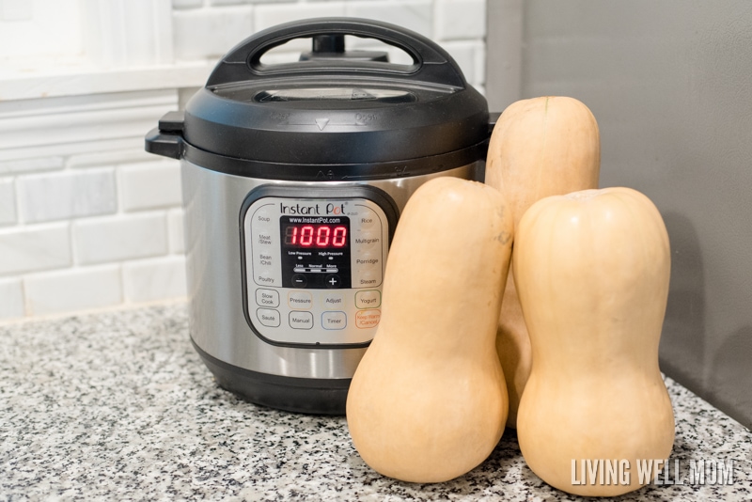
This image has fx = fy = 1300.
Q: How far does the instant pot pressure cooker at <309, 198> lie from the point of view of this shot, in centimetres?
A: 108.5
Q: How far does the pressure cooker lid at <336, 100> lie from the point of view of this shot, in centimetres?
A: 111.3
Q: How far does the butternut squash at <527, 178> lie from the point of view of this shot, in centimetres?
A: 107.0
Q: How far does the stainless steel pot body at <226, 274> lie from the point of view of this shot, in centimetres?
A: 113.8
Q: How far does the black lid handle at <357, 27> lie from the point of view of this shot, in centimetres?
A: 115.9
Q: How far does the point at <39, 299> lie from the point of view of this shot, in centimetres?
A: 142.8
